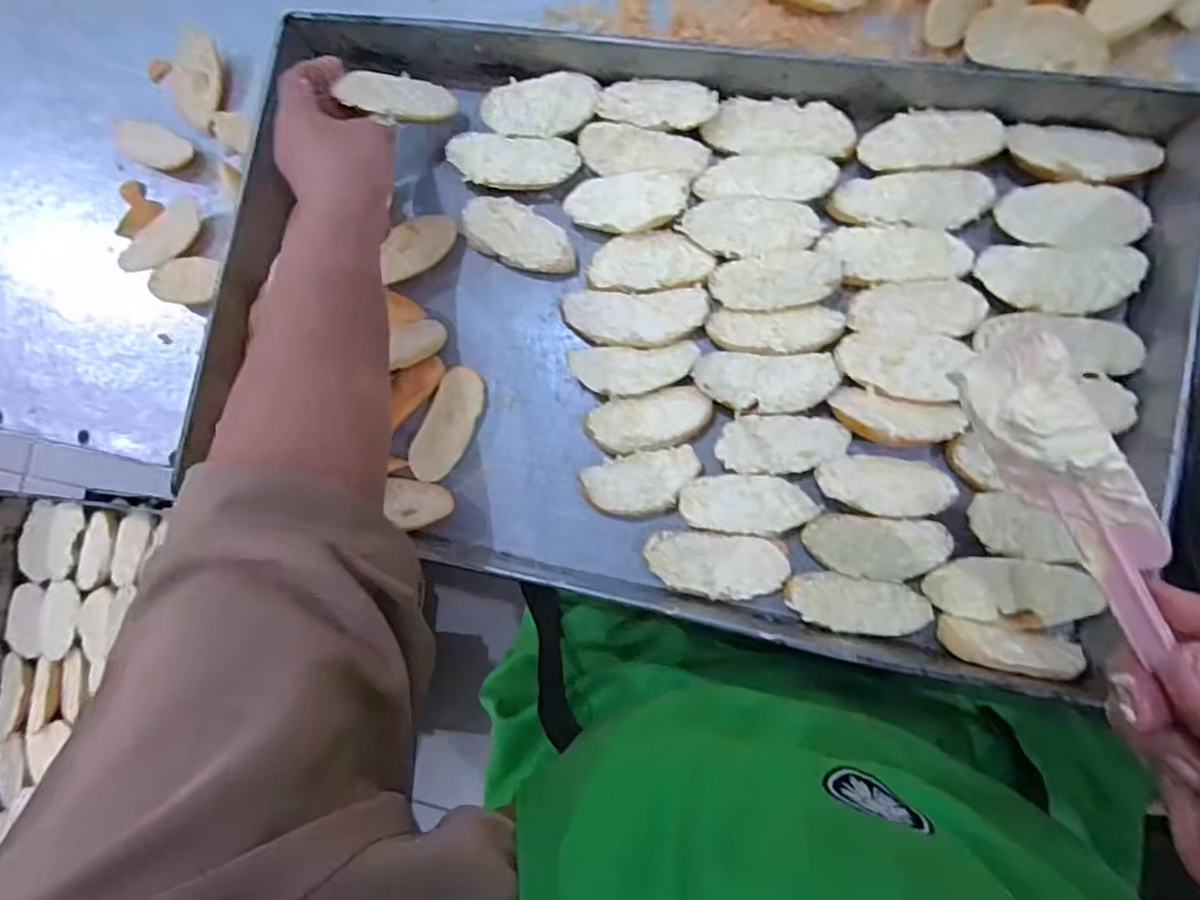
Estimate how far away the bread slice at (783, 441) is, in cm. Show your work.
Opposite edges: (715, 443), (849, 446)
True span: about 8.9 cm
Span in pixels = sqrt((849 - 715)^2 + (446 - 443)^2) = 134 px
Focal length: about 610 px
Distance from the camera = focal length * true span / span in pixels = 610 * 8.9 / 134 = 40.5 cm
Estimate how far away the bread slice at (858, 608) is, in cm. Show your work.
Opposite edges: (783, 593), (934, 619)
True span: about 9.7 cm
Span in pixels = sqrt((934 - 783)^2 + (619 - 593)^2) = 153 px
Distance from the camera = focal length * true span / span in pixels = 610 * 9.7 / 153 = 38.7 cm
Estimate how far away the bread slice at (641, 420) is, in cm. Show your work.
Opposite edges: (587, 433), (713, 407)
True span: about 9.0 cm
Span in pixels = sqrt((713 - 587)^2 + (433 - 407)^2) = 129 px
Distance from the camera = focal length * true span / span in pixels = 610 * 9.0 / 129 = 42.6 cm
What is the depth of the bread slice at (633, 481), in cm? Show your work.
Opposite edges: (583, 494), (701, 466)
True span: about 8.4 cm
Span in pixels = sqrt((701 - 583)^2 + (494 - 466)^2) = 121 px
Distance from the camera = focal length * true span / span in pixels = 610 * 8.4 / 121 = 42.3 cm
